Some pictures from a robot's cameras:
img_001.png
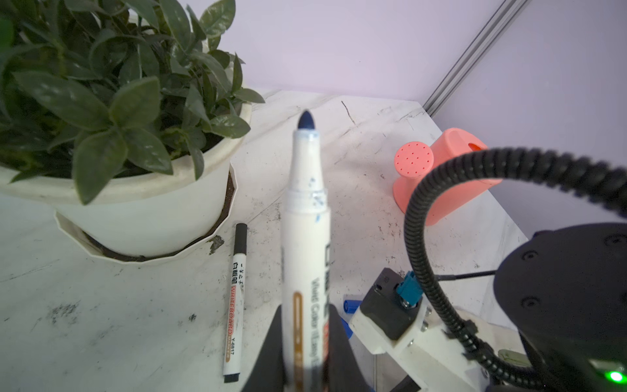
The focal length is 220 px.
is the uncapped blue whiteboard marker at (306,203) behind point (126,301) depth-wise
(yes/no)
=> No.
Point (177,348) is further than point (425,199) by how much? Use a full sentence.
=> From the camera, point (177,348) is more distant than point (425,199) by 92 millimetres.
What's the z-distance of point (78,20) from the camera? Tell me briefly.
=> The camera sees point (78,20) at a depth of 95 millimetres.
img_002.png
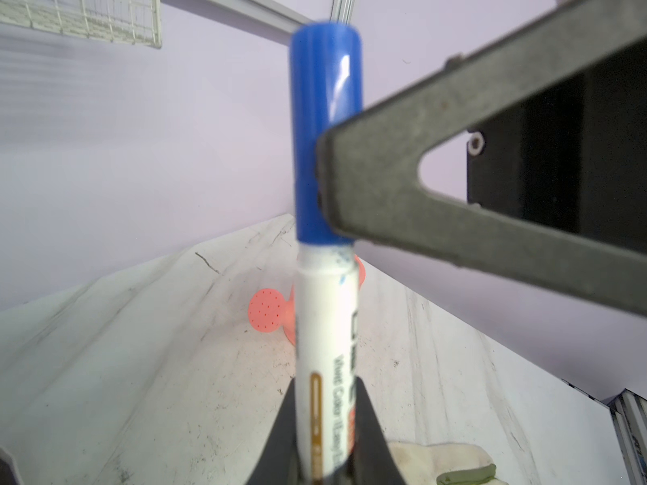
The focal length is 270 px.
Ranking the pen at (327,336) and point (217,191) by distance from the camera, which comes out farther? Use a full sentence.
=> Of the two, the pen at (327,336) and point (217,191), the farther is point (217,191).
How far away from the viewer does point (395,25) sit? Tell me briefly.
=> The scene depth at point (395,25) is 516 millimetres.
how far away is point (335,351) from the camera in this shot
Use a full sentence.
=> Seen from the camera, point (335,351) lies at a depth of 56 millimetres.
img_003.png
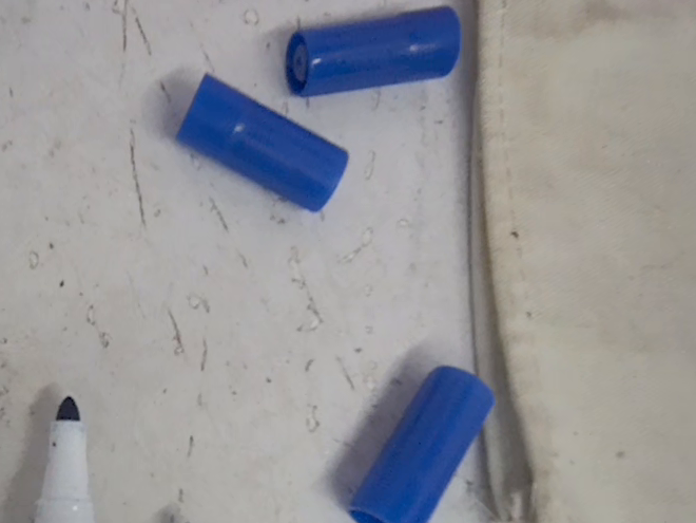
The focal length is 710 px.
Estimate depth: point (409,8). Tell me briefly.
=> The camera is separated from point (409,8) by 192 millimetres.
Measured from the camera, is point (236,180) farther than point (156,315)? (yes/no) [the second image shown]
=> Yes.
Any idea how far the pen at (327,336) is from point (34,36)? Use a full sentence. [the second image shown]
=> The 3D distance between the pen at (327,336) and point (34,36) comes to 413 millimetres.
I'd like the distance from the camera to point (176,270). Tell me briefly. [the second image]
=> The depth of point (176,270) is 459 millimetres.
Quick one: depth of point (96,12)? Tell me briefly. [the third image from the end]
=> The depth of point (96,12) is 97 millimetres.
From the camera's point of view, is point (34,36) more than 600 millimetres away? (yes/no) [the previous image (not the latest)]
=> No.
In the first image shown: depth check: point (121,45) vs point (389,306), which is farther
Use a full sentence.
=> Between point (121,45) and point (389,306), the greater distance from the camera belongs to point (389,306).
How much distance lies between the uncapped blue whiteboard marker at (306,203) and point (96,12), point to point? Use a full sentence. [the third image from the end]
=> The uncapped blue whiteboard marker at (306,203) and point (96,12) sit about 128 millimetres from each other.
